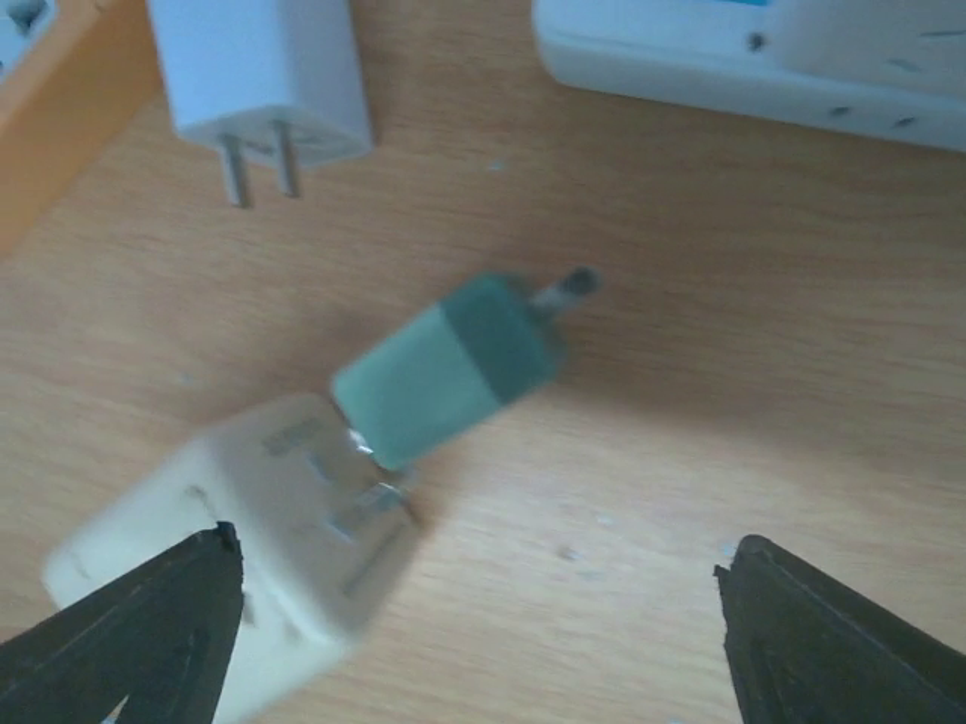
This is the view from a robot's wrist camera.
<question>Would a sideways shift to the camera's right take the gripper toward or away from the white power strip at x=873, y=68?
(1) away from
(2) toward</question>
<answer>2</answer>
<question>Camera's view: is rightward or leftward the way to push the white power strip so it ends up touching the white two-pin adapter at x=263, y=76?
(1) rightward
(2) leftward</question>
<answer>2</answer>
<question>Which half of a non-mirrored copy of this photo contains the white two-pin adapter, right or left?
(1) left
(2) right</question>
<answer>1</answer>
